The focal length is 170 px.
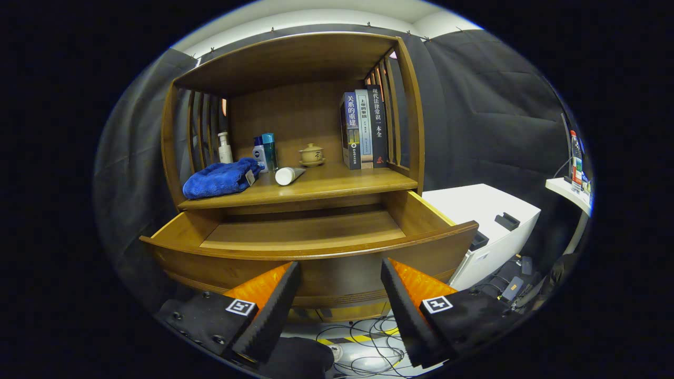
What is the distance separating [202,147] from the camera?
0.386m

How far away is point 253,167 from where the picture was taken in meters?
0.436

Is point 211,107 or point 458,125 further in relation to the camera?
point 458,125

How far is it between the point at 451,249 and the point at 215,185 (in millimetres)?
437

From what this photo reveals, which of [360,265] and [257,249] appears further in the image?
[257,249]

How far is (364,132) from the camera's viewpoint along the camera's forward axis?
42.9 cm

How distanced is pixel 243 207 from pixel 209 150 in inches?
10.02

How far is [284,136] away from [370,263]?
24.11 inches

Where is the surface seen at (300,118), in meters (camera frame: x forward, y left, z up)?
(0.577, 0.153, 0.336)

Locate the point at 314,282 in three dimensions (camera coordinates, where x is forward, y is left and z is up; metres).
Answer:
(0.146, 0.026, -0.096)

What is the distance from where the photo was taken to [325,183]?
0.355m

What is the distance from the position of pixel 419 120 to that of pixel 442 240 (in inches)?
9.61

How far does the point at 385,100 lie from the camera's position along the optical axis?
38.5 cm

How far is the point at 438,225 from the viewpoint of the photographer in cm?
21.1

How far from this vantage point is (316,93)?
54.3 cm

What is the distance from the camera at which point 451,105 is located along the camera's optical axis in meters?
0.802

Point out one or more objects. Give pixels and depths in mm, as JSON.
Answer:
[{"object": "white pump bottle", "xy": [225, 148], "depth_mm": 476}, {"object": "folded blue towel", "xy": [221, 179], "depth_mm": 313}, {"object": "wooden drawer", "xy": [310, 252], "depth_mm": 136}, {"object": "blue bottle", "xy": [268, 152], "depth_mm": 516}, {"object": "countertop", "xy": [342, 184], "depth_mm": 336}, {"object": "white tube", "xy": [288, 175], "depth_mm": 349}]

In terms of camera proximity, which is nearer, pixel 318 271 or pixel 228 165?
pixel 318 271
